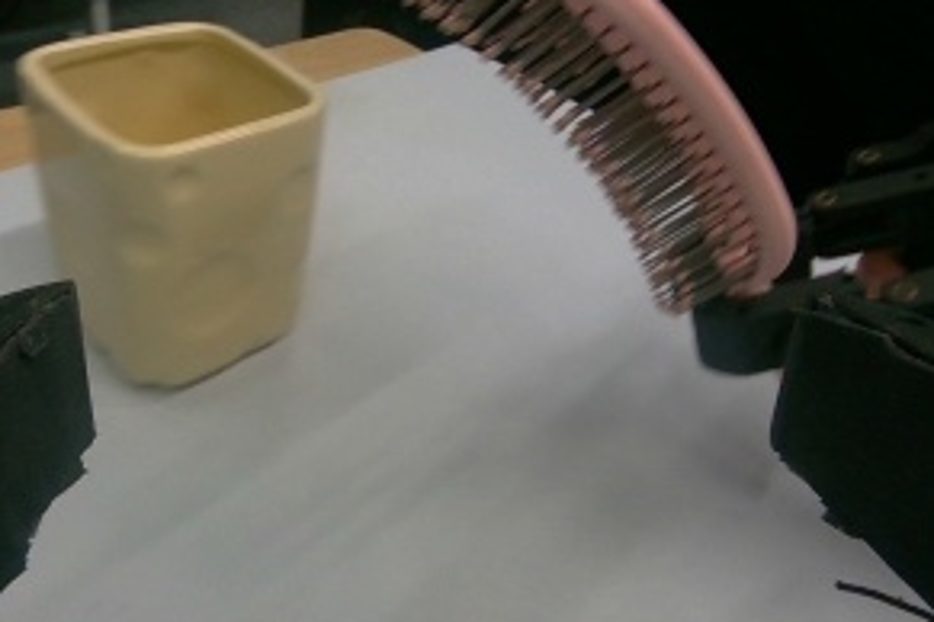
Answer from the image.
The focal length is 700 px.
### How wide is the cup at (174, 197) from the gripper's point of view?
The estimated width of the cup at (174, 197) is 10.1 centimetres.

